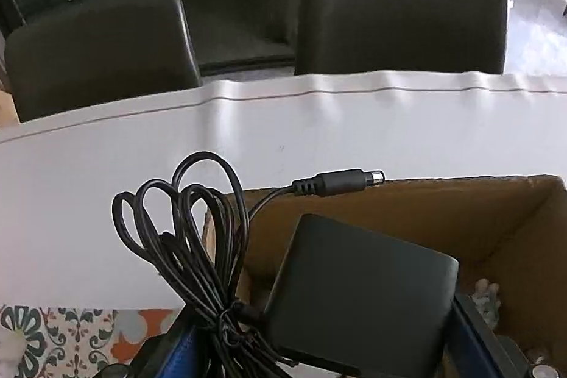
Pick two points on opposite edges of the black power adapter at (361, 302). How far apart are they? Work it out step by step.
Actual size ≈ 4.1 cm
Opposite edges: (342, 372), (380, 234)
Size in pixels = √((380 - 342)² + (372 - 234)²) = 143 px
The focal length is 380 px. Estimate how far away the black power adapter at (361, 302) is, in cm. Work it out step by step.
Depth = focal length × actual size / size in pixels = 380 × 4.1 / 143 = 10.9 cm
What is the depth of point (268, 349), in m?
0.097
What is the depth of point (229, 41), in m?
1.657
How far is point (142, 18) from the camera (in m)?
0.436
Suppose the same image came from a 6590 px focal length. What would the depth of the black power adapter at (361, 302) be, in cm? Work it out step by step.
Depth = focal length × actual size / size in pixels = 6590 × 4.1 / 143 = 188.9 cm
